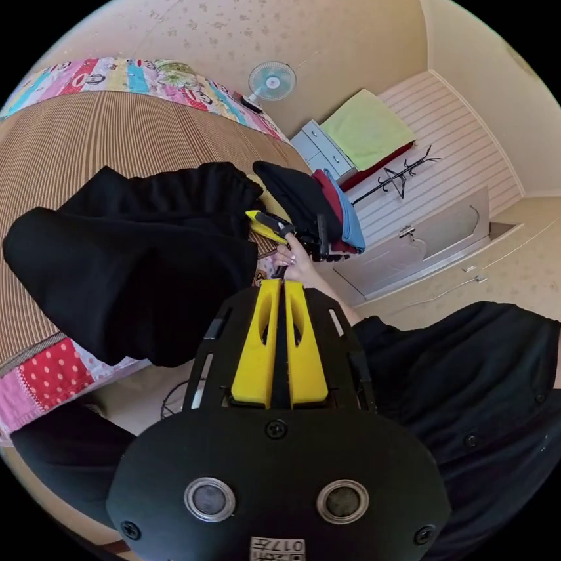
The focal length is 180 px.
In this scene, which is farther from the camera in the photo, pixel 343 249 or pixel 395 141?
pixel 395 141

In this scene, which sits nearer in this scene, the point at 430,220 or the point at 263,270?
the point at 263,270

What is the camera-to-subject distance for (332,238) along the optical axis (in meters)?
0.658

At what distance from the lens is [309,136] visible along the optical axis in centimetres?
196.7

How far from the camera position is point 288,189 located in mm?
588

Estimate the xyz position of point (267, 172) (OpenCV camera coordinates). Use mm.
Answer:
(-50, -396, 615)

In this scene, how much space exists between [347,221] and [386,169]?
1.981 m

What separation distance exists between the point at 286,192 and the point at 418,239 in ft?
6.976

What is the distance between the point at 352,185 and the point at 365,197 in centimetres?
23.4

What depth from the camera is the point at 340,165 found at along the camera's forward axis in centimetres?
197.3

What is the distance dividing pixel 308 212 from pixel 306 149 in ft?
6.862

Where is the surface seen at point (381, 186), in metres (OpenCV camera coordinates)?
(1.260, -1.196, 1.936)

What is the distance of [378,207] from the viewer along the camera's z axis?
2105 millimetres

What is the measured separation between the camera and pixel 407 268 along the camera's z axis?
2026 millimetres

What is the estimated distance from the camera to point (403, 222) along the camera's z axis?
2.017 m

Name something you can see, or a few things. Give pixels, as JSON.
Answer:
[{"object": "bamboo mat", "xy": [99, 135]}, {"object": "black long pants", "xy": [132, 260]}, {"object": "patchwork sheet", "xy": [53, 374]}, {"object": "fan", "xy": [271, 81]}]

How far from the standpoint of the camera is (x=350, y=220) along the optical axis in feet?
2.268

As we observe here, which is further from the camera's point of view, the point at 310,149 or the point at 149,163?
the point at 310,149
